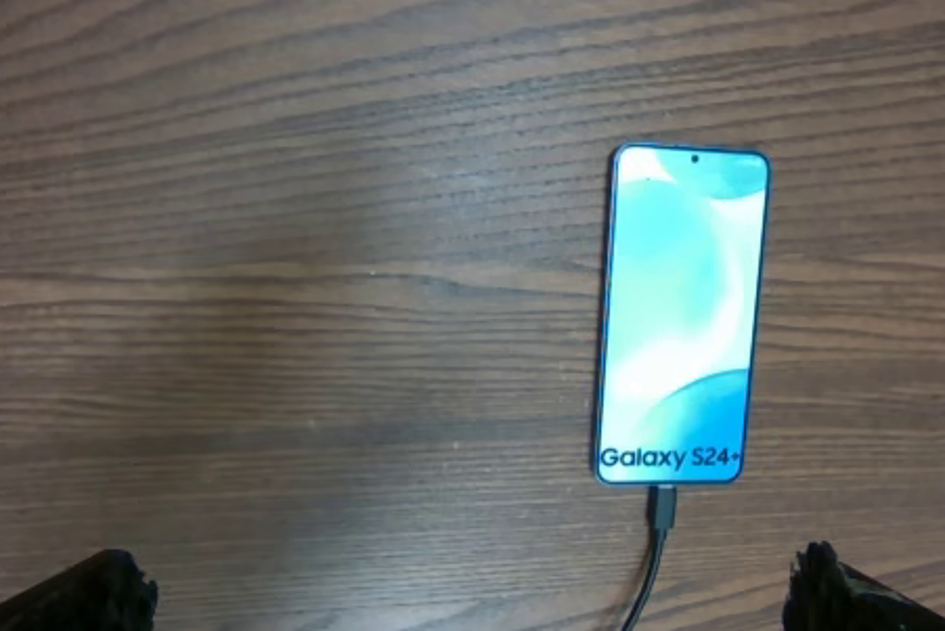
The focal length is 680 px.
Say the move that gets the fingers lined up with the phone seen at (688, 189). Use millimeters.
right 95 millimeters / up 1 millimeter

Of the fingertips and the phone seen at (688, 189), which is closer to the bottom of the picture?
the fingertips

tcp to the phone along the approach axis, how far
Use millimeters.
238 millimeters

